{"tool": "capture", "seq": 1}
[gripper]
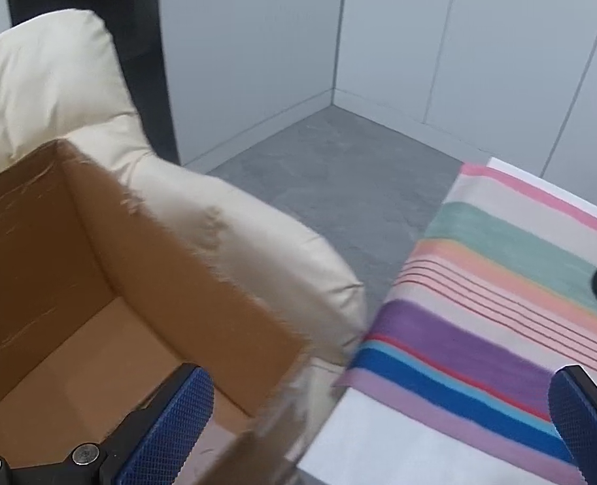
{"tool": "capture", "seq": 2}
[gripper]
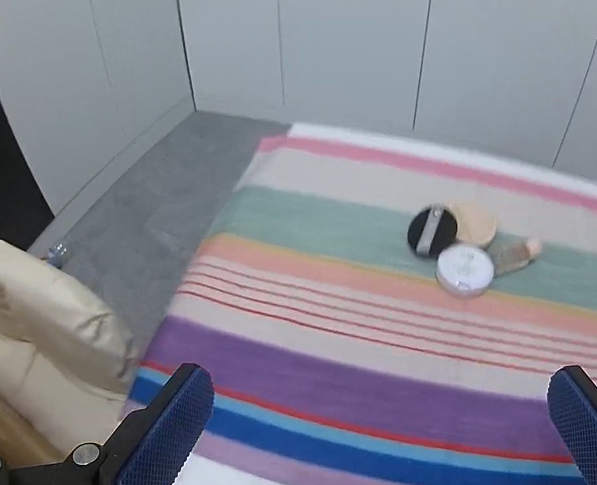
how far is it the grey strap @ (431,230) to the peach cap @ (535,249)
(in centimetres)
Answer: They're about 11.2 cm apart.
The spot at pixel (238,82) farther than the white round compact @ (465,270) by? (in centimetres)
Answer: Looks like 104.3 cm.
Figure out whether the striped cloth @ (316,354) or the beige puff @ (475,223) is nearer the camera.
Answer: The striped cloth.
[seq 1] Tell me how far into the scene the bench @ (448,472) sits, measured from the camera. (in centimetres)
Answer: 27.2 cm from the camera.
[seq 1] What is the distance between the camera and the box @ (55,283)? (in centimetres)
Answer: Approximately 36.9 cm.
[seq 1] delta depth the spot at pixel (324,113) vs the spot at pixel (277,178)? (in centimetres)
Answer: That's about 30.0 cm.
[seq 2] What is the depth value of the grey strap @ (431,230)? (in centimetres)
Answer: That's 38.0 cm.
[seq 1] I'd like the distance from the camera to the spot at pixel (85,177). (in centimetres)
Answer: 28.8 cm or so.
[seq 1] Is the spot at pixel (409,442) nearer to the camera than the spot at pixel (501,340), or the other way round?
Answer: The spot at pixel (409,442) is in front.
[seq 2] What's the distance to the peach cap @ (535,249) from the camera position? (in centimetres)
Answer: Looks like 35.5 cm.
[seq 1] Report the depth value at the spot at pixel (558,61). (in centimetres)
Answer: It's about 90.4 cm away.
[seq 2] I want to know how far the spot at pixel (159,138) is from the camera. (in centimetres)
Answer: It's 144.8 cm away.
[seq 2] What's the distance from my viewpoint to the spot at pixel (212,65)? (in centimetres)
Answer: That's 139.0 cm.
